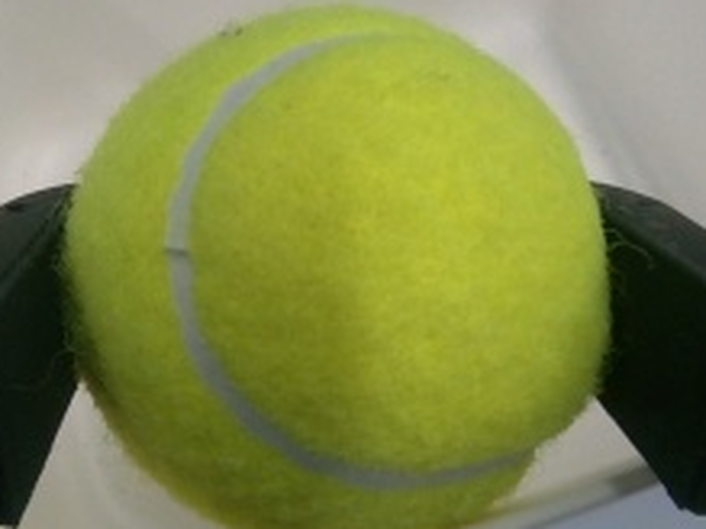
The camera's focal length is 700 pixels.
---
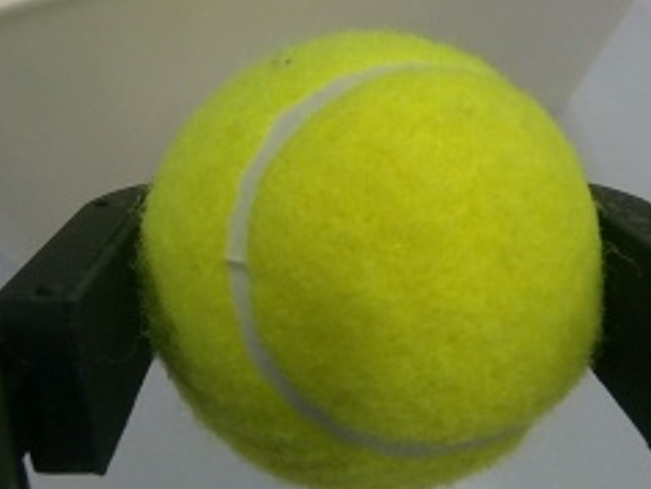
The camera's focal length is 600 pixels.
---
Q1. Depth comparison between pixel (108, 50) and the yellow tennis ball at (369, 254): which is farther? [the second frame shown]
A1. pixel (108, 50)

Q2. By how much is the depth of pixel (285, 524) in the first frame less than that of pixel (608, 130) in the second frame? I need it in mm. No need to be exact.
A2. 192 millimetres

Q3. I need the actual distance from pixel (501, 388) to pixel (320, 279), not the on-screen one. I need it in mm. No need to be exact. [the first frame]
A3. 23 millimetres

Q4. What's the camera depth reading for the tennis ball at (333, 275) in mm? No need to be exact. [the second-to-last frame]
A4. 72 millimetres

